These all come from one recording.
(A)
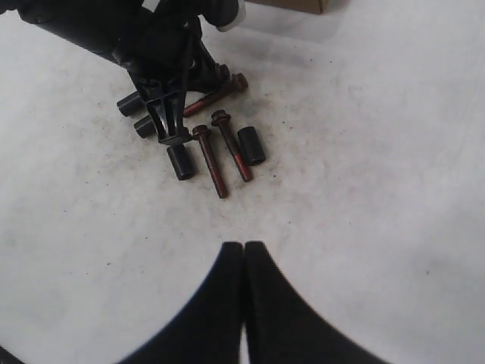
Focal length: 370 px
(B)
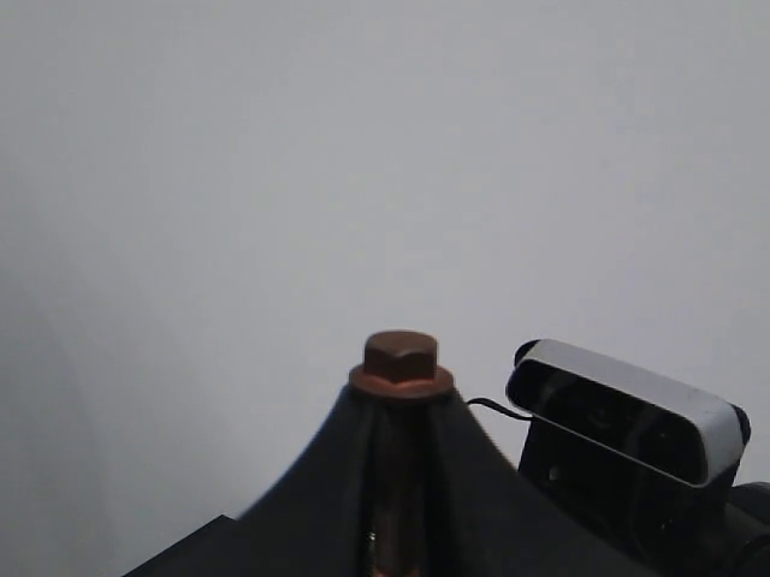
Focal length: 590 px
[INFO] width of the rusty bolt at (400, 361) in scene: 1.4 cm
